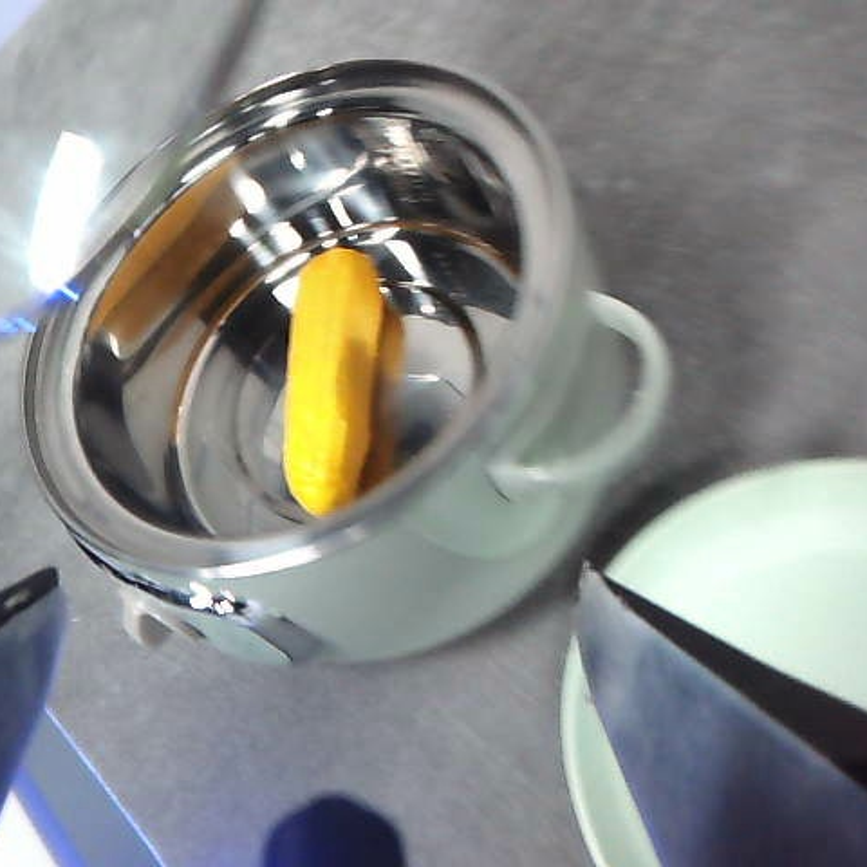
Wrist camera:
Centering the tool tip on the plate located at (741, 598) calls for a sideways translation of 17 centimetres right.
Relative to my fingers, the steamer located at (434, 573) is on my right.
To bring the jaws onto the plate located at (741, 598) vertically in the wrist view, the gripper should travel 11 centimetres down.
The depth at the steamer located at (434, 573) is 29 centimetres.
